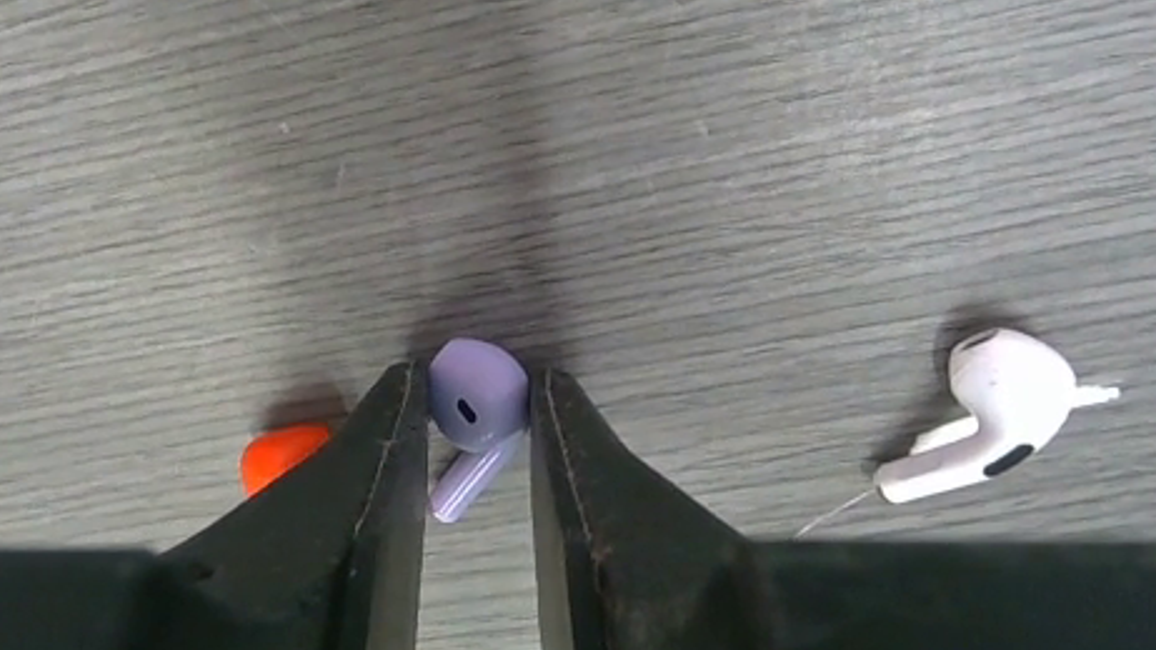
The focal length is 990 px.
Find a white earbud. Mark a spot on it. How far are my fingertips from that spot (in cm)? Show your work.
Where the fingertips would meet: pixel (480, 391), depth ≈ 14.9 cm
White earbud: pixel (1017, 388), depth ≈ 13.4 cm
Forward = object depth - fingertip depth = 13.4 - 14.9 = -1.5 cm
Right of the fingertips ≈ 7.4 cm
Down from the fingertips ≈ -0.2 cm
Distance = √(forward² + right² + down²) = √((-1.5)² + 7.4² + (-0.2)²) = 7.6 cm
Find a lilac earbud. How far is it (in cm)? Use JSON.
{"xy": [476, 381], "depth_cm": 14.4}
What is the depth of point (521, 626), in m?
0.172
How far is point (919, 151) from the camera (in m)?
0.131
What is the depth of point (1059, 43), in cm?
12.4
